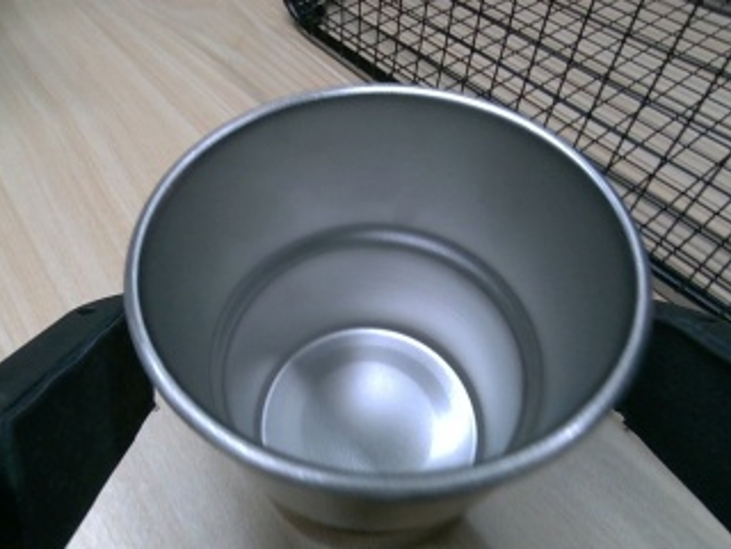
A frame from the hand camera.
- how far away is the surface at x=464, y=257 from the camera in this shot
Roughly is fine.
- The camera is 12 centimetres from the surface at x=464, y=257.
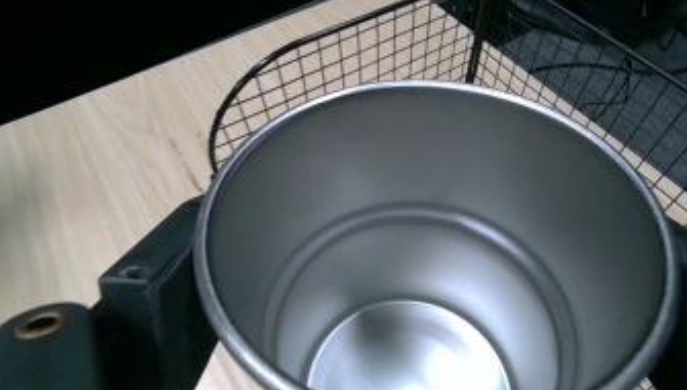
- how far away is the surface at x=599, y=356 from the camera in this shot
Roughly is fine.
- The camera is 8 centimetres from the surface at x=599, y=356.
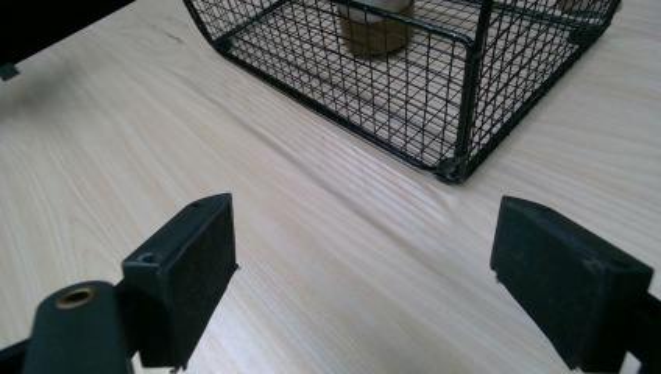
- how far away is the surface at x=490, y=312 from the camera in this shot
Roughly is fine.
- The camera is 17 centimetres from the surface at x=490, y=312.
